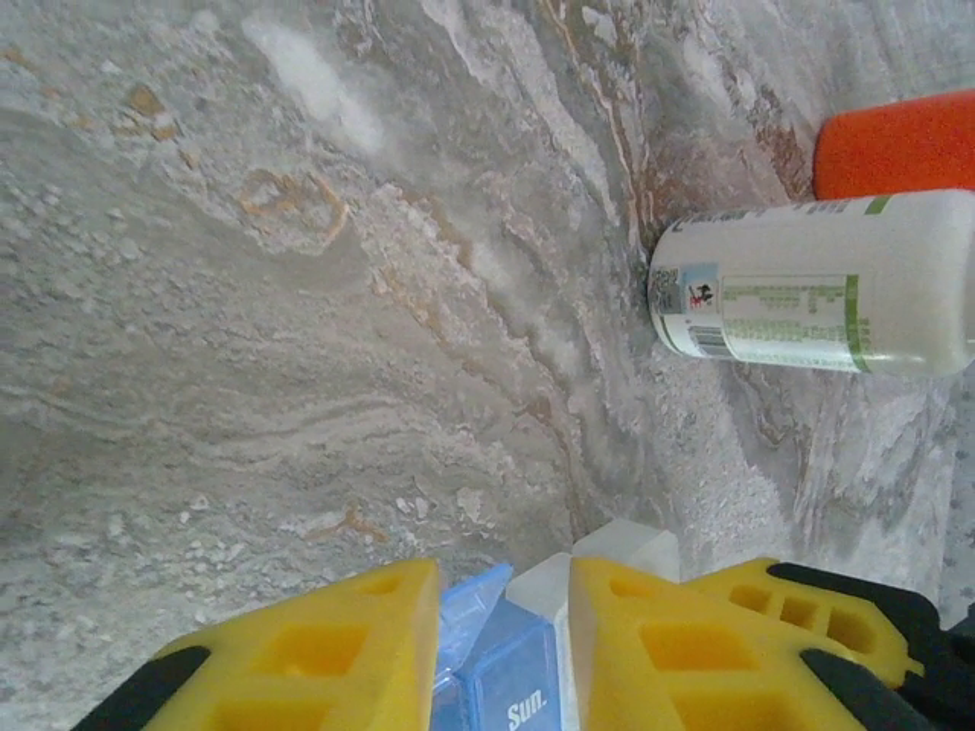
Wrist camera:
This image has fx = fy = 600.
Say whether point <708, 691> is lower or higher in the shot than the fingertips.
lower
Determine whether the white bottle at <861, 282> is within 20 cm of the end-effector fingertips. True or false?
true
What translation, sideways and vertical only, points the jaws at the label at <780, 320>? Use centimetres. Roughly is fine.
right 8 cm / up 1 cm
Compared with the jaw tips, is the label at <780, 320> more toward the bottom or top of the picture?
top
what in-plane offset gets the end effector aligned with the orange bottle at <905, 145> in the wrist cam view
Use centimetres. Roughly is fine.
right 18 cm / up 5 cm
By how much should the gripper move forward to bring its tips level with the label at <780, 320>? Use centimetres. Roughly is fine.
about 9 cm
